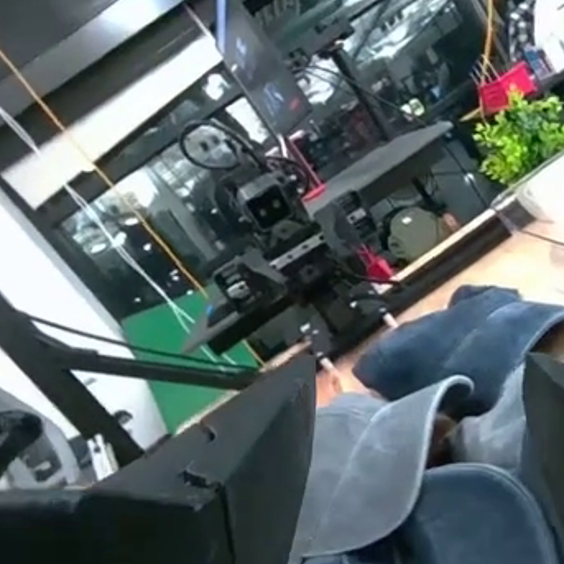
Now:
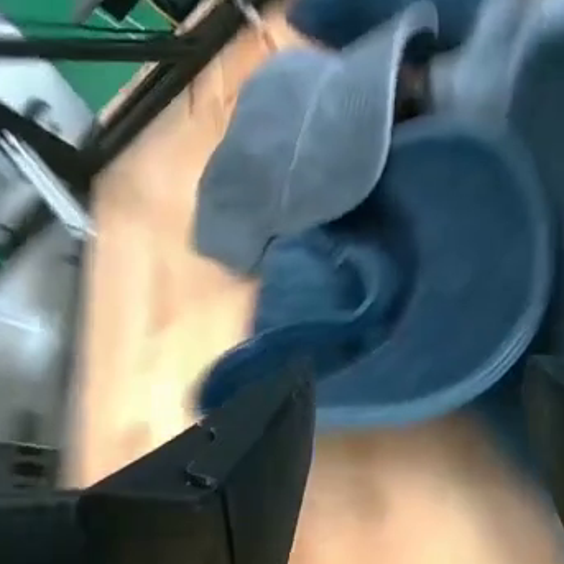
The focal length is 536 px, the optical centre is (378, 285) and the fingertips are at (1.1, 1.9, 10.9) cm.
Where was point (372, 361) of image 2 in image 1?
out of view
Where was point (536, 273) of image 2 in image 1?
out of view
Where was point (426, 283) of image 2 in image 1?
out of view
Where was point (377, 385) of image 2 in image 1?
out of view
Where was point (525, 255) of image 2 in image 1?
out of view
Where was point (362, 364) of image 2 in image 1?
out of view
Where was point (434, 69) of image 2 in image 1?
[466, 426]
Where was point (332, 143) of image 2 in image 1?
[374, 474]
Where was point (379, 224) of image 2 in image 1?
[401, 557]
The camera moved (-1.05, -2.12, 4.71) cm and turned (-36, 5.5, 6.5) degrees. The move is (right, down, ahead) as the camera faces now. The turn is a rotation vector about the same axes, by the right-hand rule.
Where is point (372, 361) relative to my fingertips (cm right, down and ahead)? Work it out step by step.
Match in image 1: out of view, so can't triangulate
Depth by eye ≈ 24.9 cm
Right of the camera = (x - centre x) * depth / focal length = (372 - 378) * 24.9 / 536 = -0.3 cm
Down from the camera = (y - centre y) * depth / focal length = (361 - 285) * 24.9 / 536 = 3.5 cm
From the fingertips = (right, down, depth) - fingertips = (-0.3, 3.5, 24.9) - (1.1, 1.9, 10.9) = (-1.4, 1.6, 14.0) cm
Would closing now pinch that exact spot? no
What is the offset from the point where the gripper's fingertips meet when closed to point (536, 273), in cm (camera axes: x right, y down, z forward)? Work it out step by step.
Match in image 1: out of view, so can't triangulate
Depth by eye ≈ 22.1 cm
Right of the camera = (x - centre x) * depth / focal length = (536 - 378) * 22.1 / 536 = 6.5 cm
Down from the camera = (y - centre y) * depth / focal length = (273 - 285) * 22.1 / 536 = -0.5 cm
From the fingertips = (right, down, depth) - fingertips = (6.5, -0.5, 22.1) - (1.1, 1.9, 10.9) = (5.4, -2.4, 11.2) cm
Would closing now pinch that exact spot? no
